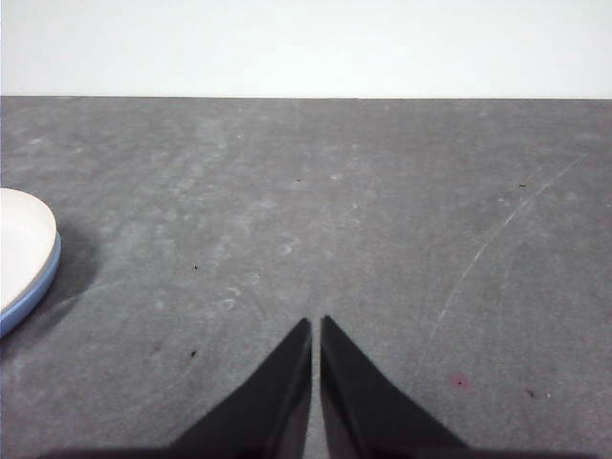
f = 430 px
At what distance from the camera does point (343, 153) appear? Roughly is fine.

21 in.

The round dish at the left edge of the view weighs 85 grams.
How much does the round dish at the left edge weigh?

85 grams

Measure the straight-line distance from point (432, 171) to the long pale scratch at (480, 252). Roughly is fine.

6 in.

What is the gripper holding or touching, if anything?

The gripper isn't holding or touching anything.

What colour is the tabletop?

The tabletop is dark grey.

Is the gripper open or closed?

The gripper looks closed or nearly closed, with only a narrow gap between its fingers.

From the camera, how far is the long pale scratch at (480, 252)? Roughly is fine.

14 in.

